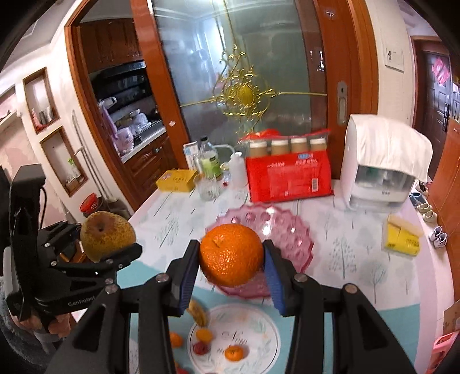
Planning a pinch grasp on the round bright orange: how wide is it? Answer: roughly 4.2 cm
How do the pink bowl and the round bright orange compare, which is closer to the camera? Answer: the round bright orange
